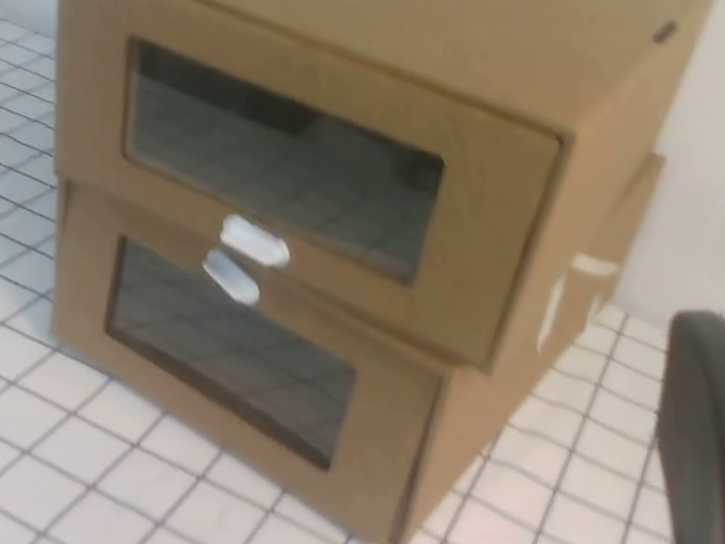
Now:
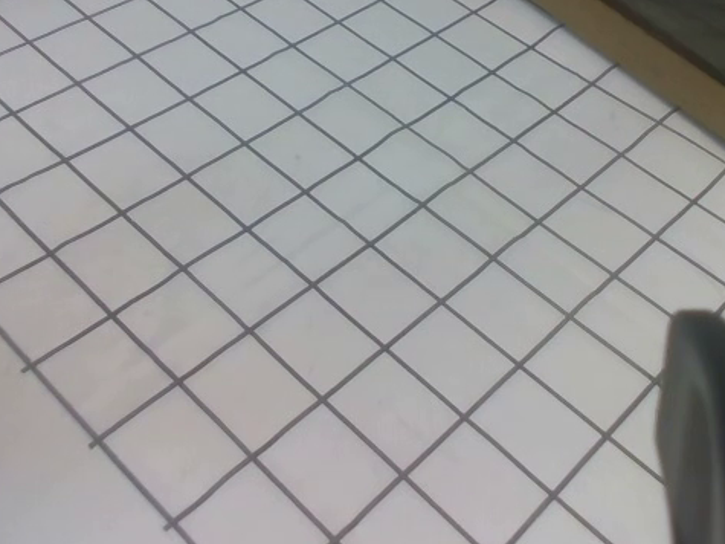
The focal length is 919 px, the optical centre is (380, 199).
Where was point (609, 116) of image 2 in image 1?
[219, 516]
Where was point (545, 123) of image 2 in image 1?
[149, 541]
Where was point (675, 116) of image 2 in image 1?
[285, 498]
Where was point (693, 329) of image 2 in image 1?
on the gripper
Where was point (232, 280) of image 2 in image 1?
out of view
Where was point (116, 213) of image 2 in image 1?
out of view
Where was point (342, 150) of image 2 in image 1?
out of view
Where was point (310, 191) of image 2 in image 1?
out of view
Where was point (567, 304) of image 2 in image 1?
out of view
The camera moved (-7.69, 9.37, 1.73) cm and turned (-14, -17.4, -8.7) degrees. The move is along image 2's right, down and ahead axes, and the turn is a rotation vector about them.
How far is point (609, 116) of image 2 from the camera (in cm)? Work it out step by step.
Same point in image 1: (219, 516)
Lens distortion: small
Corrected for the turn = (219, 516) rotated by (14, 17.4, 8.7) degrees = (475, 272)
Shift in y = 272 − 116 = 156 px
Pixels from centre = 272 − 199 = 73 px
Depth = (focal length × move down − pixels from centre × move ahead) / shift = (919 × 9.37 − 73 × 1.73) / 156 = (8611.03 − 126.29) / 156 = 8484.74 / 156 = 54.4 cm
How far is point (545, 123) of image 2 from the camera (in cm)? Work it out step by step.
Same point in image 1: (149, 541)
Lens distortion: small
Corrected for the turn = (149, 541) rotated by (14, 17.4, 8.7) degrees = (409, 280)
Shift in y = 280 − 123 = 157 px
Pixels from centre = 280 − 199 = 81 px
Depth = (focal length × move down − pixels from centre × move ahead) / shift = (919 × 9.37 − 81 × 1.73) / 157 = (8611.03 − 140.13) / 157 = 8470.9 / 157 = 54.0 cm
